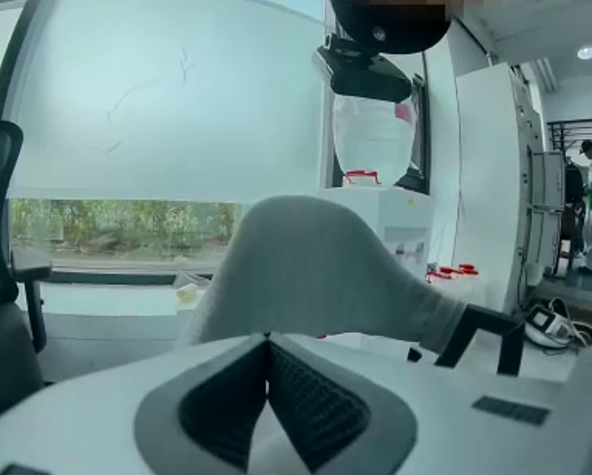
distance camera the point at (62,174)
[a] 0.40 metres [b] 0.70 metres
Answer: [b] 0.70 metres
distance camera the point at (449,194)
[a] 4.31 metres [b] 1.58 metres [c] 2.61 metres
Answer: [b] 1.58 metres
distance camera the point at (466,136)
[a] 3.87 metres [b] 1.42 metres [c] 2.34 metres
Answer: [b] 1.42 metres
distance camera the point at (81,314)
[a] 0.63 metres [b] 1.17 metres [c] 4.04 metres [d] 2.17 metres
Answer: [a] 0.63 metres
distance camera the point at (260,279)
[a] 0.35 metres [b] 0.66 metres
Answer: [a] 0.35 metres
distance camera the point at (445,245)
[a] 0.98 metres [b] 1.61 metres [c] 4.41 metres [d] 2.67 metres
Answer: [b] 1.61 metres
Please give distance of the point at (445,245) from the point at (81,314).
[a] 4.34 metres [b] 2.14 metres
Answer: [b] 2.14 metres
